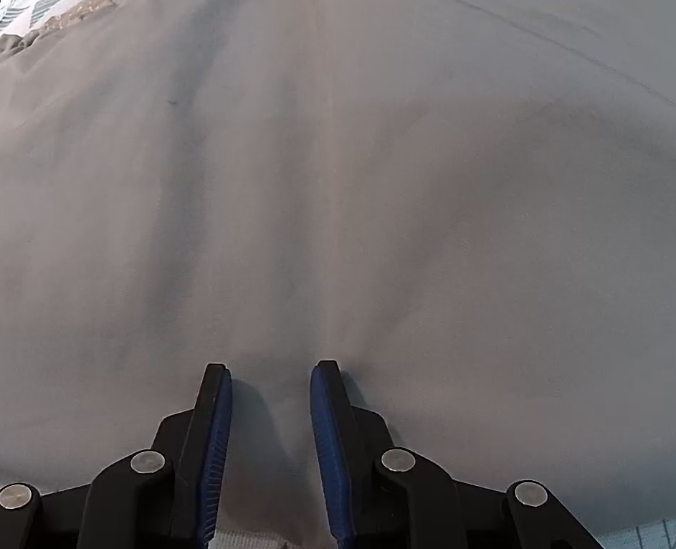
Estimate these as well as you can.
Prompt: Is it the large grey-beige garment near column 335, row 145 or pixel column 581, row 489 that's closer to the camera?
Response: pixel column 581, row 489

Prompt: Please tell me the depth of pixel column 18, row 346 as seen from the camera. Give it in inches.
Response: 5.5

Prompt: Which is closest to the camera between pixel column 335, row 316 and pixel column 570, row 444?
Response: pixel column 570, row 444

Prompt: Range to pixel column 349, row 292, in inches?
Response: 4.9

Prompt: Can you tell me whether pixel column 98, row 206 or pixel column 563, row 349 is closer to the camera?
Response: pixel column 563, row 349

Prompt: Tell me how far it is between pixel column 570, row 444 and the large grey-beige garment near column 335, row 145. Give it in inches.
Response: 4.5

